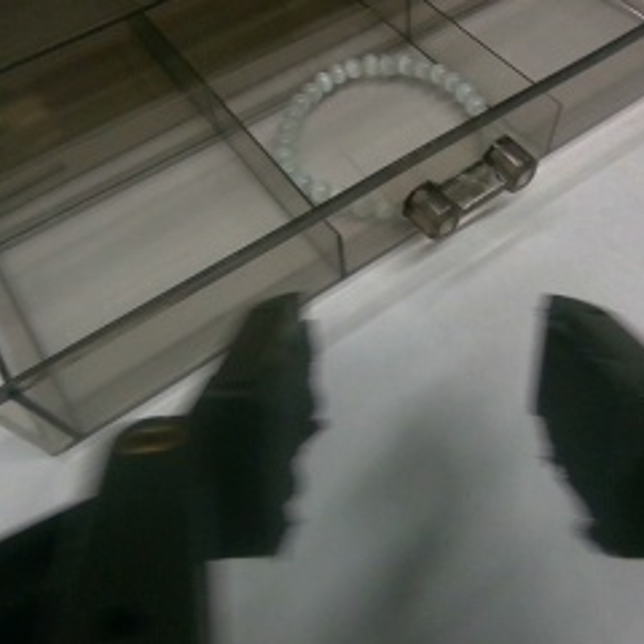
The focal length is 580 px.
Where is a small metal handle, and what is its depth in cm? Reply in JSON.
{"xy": [438, 202], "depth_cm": 13.8}
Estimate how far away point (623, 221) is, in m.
0.16
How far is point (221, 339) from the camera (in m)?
0.13
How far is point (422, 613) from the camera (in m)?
0.11
